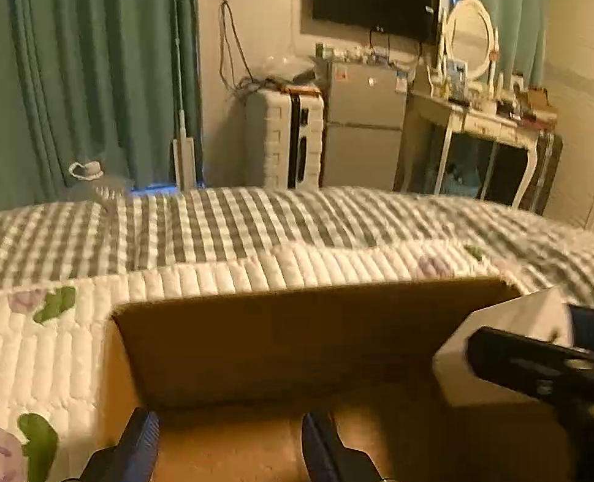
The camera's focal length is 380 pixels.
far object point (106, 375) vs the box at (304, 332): the box at (304, 332)
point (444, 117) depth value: 1.74 meters
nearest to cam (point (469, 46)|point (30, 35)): point (30, 35)
